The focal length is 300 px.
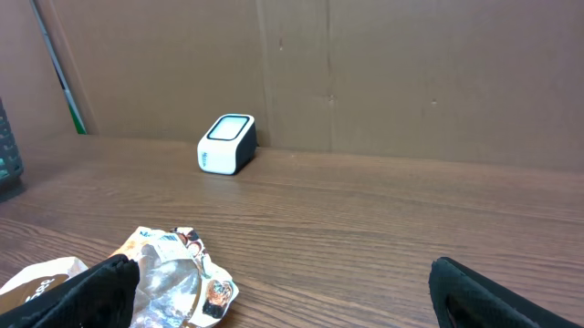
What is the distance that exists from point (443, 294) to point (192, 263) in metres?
0.27

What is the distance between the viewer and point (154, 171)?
2.065 feet

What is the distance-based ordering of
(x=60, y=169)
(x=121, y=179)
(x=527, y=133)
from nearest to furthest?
(x=527, y=133) < (x=121, y=179) < (x=60, y=169)

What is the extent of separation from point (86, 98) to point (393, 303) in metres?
1.01

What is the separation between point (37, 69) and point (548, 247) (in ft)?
4.16

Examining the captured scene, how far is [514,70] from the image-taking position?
0.48 metres

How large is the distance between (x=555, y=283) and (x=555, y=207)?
168mm

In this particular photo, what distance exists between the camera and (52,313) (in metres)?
0.06

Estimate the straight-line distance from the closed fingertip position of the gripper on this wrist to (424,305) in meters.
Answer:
0.26

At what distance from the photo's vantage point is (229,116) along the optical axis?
646mm

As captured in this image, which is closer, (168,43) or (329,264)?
(329,264)

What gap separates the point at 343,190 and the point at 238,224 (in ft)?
0.61

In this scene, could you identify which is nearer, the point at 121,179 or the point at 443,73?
the point at 443,73

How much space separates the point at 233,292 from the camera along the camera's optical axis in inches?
11.41

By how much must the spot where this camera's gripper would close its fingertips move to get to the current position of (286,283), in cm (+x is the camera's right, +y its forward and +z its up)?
(-0.4, 23.5, -10.1)

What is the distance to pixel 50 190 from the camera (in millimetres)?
583

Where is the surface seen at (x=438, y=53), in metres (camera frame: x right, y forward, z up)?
(0.259, 0.510, 0.190)

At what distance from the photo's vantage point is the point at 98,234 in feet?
1.44

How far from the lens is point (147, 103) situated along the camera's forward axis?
81.1 cm

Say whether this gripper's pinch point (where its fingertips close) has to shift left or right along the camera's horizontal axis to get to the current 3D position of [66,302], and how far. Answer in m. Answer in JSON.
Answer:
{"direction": "left", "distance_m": 0.050}

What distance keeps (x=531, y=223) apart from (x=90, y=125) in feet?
3.71

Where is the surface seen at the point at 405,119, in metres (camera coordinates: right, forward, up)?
(0.226, 0.575, 0.084)

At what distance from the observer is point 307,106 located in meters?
0.64

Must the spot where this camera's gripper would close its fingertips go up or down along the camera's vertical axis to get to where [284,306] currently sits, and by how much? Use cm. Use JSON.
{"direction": "down", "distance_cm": 11.3}

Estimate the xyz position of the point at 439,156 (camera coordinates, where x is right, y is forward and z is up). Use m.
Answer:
(0.294, 0.579, 0.013)

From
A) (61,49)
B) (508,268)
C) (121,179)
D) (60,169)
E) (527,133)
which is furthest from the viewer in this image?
(61,49)

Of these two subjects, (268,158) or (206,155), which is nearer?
(206,155)
